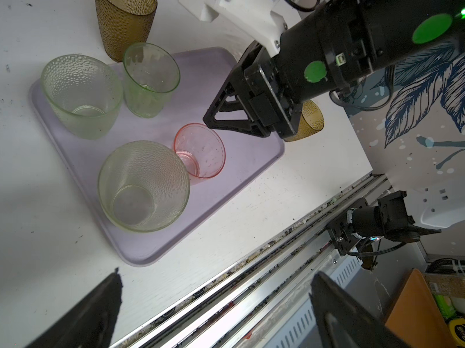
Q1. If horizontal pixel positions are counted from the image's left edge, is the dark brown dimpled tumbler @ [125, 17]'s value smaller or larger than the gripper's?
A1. Smaller.

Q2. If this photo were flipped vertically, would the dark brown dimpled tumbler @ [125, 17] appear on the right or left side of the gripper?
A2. Left.

